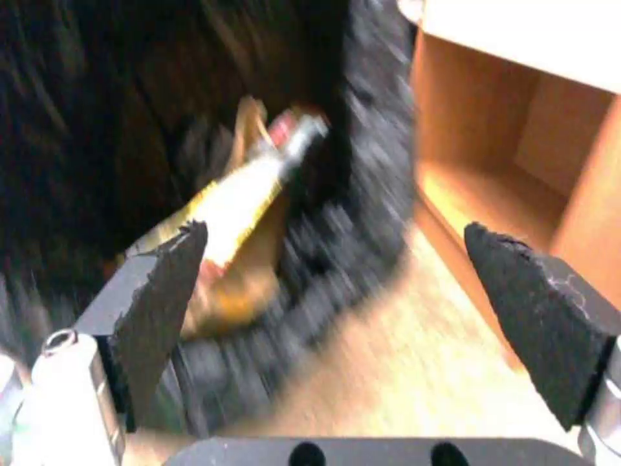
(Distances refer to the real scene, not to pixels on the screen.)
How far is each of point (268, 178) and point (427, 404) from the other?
29.2cm

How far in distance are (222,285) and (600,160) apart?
1.347 feet

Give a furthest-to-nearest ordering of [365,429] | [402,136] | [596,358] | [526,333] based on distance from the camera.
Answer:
[365,429] > [402,136] > [526,333] > [596,358]

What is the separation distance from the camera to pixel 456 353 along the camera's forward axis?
44.3cm

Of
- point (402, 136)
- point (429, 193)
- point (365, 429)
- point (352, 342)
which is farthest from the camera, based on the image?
point (429, 193)

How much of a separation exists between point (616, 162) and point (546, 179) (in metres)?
0.420

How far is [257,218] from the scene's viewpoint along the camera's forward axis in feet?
0.835

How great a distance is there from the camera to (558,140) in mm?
692

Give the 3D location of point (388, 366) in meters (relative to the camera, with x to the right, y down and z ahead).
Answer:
(0.105, 0.132, 0.421)

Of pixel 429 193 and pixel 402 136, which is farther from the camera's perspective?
pixel 429 193

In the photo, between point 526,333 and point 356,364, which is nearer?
point 526,333

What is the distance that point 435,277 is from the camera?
552mm

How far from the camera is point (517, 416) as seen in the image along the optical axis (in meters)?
0.385

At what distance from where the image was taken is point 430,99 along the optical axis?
700 mm

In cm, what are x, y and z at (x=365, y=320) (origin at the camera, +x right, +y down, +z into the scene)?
(8.4, 9.7, 47.3)

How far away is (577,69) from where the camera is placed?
331 millimetres

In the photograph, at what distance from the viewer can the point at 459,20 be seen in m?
0.499

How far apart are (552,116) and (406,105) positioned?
0.673 metres

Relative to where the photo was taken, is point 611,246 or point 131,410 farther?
point 611,246

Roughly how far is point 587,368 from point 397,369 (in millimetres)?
367

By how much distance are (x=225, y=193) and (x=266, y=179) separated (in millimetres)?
35

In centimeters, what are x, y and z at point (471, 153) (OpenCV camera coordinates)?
(39.3, -14.6, 76.4)

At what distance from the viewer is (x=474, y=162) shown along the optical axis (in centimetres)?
77.2
